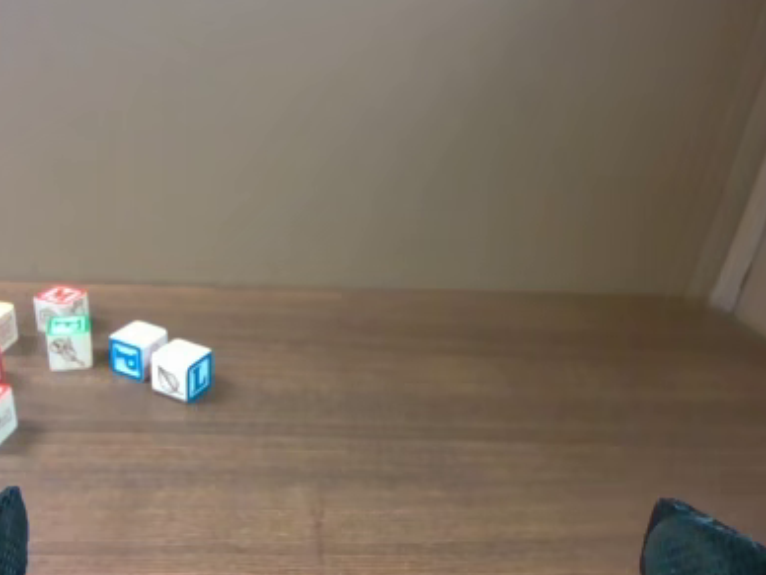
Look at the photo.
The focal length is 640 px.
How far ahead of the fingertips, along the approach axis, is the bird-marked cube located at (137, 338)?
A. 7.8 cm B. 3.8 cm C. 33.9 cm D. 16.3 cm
C
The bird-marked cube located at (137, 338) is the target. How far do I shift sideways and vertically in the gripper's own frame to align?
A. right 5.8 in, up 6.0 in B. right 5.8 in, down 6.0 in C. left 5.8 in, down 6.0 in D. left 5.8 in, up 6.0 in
C
